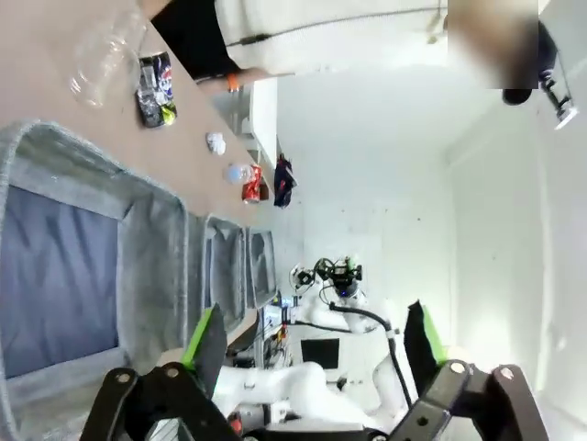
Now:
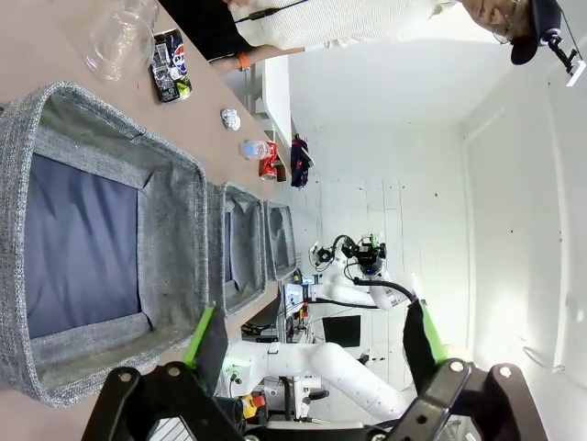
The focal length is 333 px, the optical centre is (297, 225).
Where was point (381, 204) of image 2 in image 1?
[363, 227]
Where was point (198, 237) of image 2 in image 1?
[178, 273]
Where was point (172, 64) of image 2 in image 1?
[159, 89]
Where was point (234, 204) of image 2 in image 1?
[215, 231]
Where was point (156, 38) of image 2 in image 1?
[143, 60]
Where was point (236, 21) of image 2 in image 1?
[226, 45]
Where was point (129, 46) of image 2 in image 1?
[115, 69]
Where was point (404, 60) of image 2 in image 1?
[393, 85]
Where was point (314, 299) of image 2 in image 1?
[292, 322]
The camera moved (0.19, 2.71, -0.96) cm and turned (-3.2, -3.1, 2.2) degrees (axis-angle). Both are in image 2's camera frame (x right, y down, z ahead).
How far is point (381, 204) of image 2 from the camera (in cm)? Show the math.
In image 1: (363, 227)
Lens distortion: small
With the camera's turn undone = (363, 227) rotated by (3.2, 3.1, -2.2) degrees = (382, 205)
Parallax in x = 382 − 381 = 1 px, too small to triangulate
Depth by eye ≈ 387.7 cm
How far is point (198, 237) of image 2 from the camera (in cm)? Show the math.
In image 1: (178, 273)
Lens distortion: too large to triangulate
Depth by eye ≈ 41.8 cm
